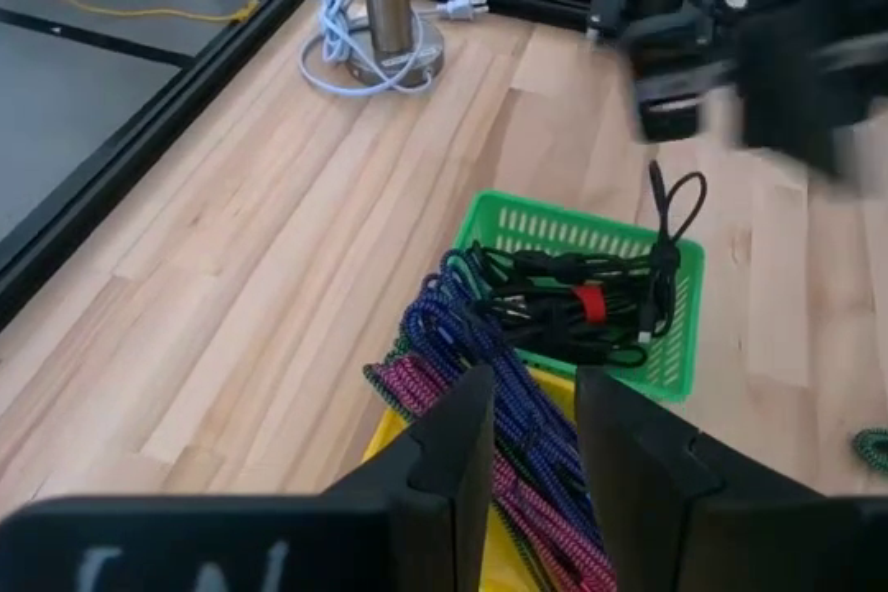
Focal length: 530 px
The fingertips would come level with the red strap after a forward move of 21.6 cm.
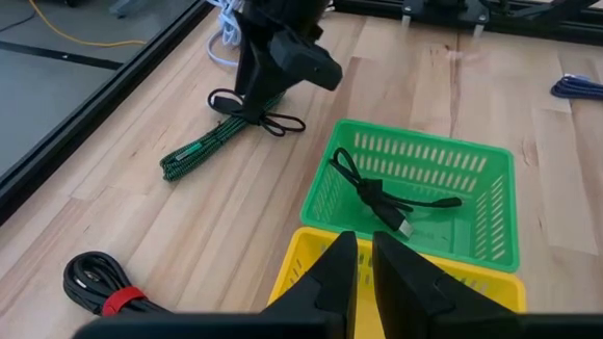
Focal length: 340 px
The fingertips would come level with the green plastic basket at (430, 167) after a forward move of 20.1 cm.
